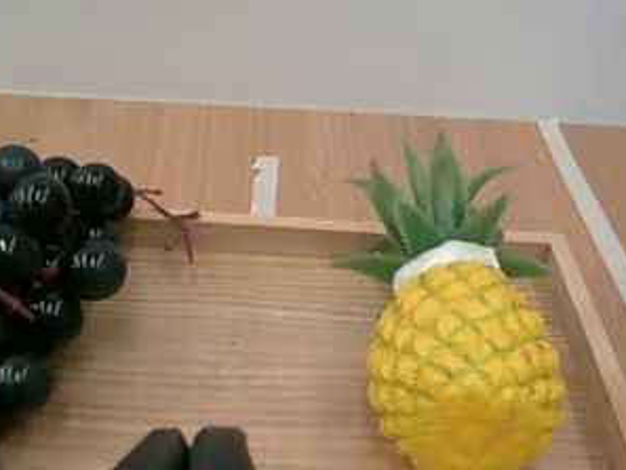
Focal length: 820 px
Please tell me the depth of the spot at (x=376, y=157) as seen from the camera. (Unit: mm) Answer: 450
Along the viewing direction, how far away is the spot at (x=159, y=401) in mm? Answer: 282
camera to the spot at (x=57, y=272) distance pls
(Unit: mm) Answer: 270
